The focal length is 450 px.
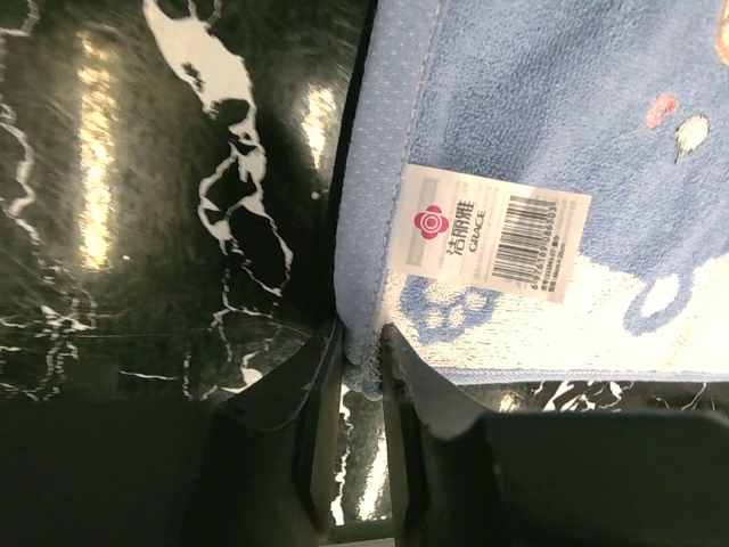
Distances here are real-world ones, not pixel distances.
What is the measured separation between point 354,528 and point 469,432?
0.629 ft

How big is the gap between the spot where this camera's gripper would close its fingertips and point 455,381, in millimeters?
51

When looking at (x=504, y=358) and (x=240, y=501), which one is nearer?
(x=240, y=501)

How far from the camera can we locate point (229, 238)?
12.9 centimetres

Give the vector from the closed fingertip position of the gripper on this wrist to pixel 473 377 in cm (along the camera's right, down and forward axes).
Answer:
(4.5, 2.1, 2.9)

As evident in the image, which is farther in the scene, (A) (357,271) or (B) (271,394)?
(A) (357,271)

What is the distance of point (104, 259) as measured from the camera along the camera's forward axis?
0.12 m

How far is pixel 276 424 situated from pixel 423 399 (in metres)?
0.03

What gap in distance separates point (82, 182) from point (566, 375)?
194 mm

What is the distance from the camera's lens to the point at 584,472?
0.102 ft

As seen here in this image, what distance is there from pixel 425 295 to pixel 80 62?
0.382ft

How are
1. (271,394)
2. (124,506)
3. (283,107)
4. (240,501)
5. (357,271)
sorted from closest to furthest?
(124,506) → (240,501) → (271,394) → (283,107) → (357,271)

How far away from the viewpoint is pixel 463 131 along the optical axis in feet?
0.44

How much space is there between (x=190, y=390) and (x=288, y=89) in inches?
3.91

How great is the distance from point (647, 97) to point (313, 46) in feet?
0.37

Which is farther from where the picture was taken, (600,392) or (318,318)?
(600,392)

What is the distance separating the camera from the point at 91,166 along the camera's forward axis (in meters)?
0.11

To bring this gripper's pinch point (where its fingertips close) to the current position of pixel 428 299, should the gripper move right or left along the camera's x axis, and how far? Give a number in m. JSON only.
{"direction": "right", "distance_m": 0.024}

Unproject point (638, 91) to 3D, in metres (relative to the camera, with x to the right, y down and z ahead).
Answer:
(0.090, -0.062, 0.145)

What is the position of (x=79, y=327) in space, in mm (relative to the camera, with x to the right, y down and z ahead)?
(-83, 14, 127)

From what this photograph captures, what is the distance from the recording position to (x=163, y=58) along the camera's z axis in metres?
0.10

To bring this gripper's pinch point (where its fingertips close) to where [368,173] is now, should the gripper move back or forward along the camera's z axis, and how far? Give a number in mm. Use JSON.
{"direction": "back", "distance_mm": 19}

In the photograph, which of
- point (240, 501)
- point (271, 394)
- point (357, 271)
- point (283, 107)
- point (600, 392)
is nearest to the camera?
point (240, 501)

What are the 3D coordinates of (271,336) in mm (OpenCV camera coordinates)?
(-31, 19, 147)

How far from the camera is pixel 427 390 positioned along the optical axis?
88 mm

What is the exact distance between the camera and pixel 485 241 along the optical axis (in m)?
0.15

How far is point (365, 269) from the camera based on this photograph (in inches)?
5.62
